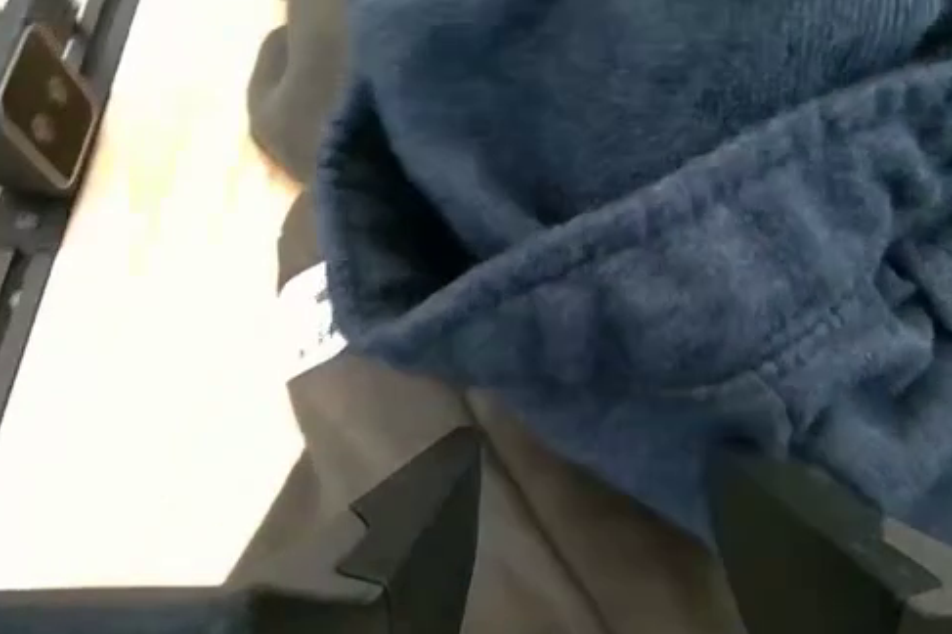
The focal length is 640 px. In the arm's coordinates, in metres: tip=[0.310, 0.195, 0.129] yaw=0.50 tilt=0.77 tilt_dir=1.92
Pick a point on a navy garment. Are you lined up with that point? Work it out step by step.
Navy garment: pixel (694, 206)
Spot straight below the gripper: (599, 458)
Error right in the picture ~ 0.005 m
Error up in the picture ~ 0.027 m
Picture right, in the arm's axes = (cos(yaw), sin(yaw)) = (cos(0.50), sin(0.50)) = (0.878, 0.479)
Picture up, in the arm's axes = (-sin(yaw), cos(yaw)) = (-0.479, 0.878)
Move = error right * picture right + error up * picture up = 0.005 * (0.878, 0.479) + 0.027 * (-0.479, 0.878) = (-0.009, 0.026) m
New position = tip + move = (0.310, 0.195) + (-0.009, 0.026) = (0.301, 0.221) m
Length of the move = sqrt((-0.009)**2 + 0.026**2) = 0.028 m
Lined up (within 0.02 m)? 0.028 >= 0.02, so no
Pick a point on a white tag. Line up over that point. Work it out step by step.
White tag: pixel (315, 343)
Spot straight below the gripper: (599, 458)
Error right in the picture ~ -0.062 m
Error up in the picture ~ 0.042 m
Picture right, in the arm's axes = (cos(yaw), sin(yaw)) = (cos(0.50), sin(0.50)) = (0.878, 0.479)
Picture up, in the arm's axes = (-sin(yaw), cos(yaw)) = (-0.479, 0.878)
Move = error right * picture right + error up * picture up = -0.062 * (0.878, 0.479) + 0.042 * (-0.479, 0.878) = (-0.075, 0.007) m
New position = tip + move = (0.310, 0.195) + (-0.075, 0.007) = (0.235, 0.202) m
Length of the move = sqrt((-0.075)**2 + 0.007**2) = 0.075 m
Lined up already (within 0.02 m)? 0.075 >= 0.02, so no
